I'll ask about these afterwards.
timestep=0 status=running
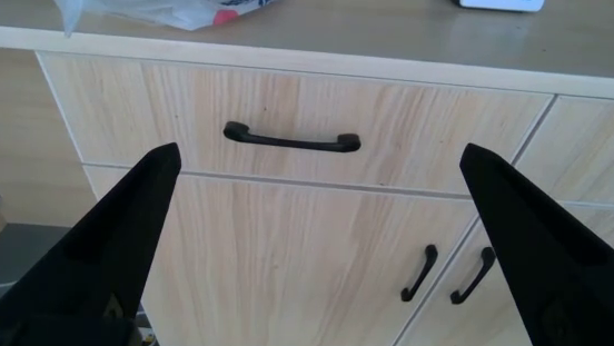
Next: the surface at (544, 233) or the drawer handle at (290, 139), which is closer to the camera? the surface at (544, 233)
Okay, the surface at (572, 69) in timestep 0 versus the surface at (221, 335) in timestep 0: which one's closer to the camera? the surface at (572, 69) in timestep 0
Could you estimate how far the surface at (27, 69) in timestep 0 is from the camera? 79.7 centimeters
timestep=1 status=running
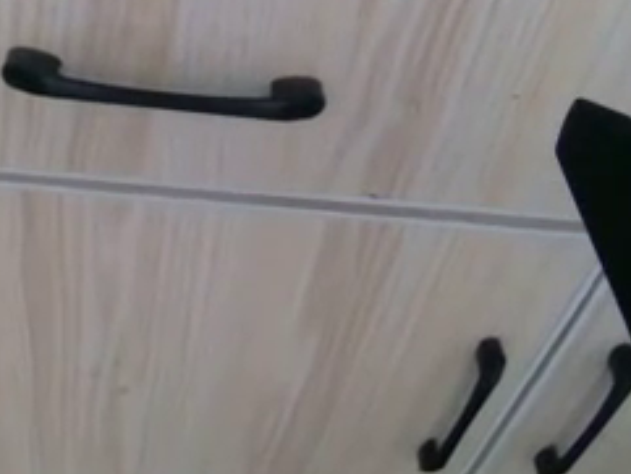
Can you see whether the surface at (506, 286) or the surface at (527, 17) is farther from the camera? the surface at (506, 286)
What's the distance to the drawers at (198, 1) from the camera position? 30.9 centimeters
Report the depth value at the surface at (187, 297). 43.3 centimeters
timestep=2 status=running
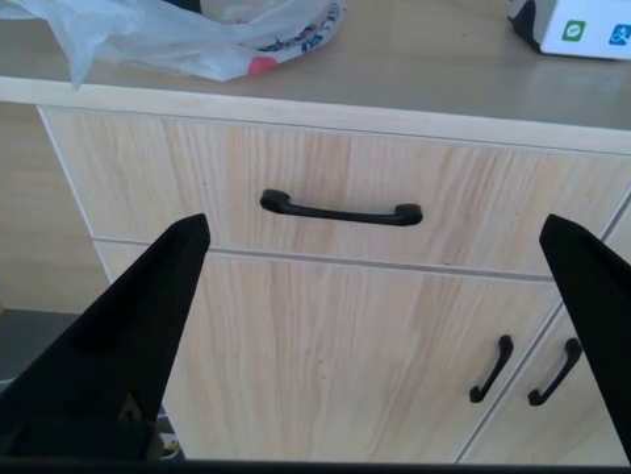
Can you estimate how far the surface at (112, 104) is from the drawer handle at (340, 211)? 17.5 centimeters
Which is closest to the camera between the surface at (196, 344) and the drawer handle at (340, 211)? the drawer handle at (340, 211)
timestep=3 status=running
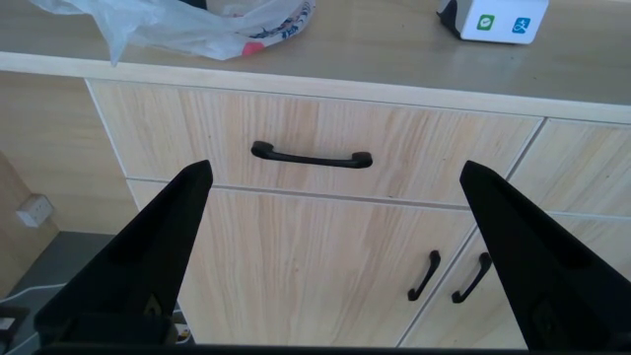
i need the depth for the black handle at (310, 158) 33.3 centimeters
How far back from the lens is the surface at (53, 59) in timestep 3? 28.8 centimeters
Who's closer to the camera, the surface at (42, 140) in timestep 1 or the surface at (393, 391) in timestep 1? the surface at (42, 140) in timestep 1
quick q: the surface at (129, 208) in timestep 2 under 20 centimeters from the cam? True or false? false
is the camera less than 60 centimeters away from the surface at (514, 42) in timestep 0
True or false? true
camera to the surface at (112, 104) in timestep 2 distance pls 30.6 centimeters
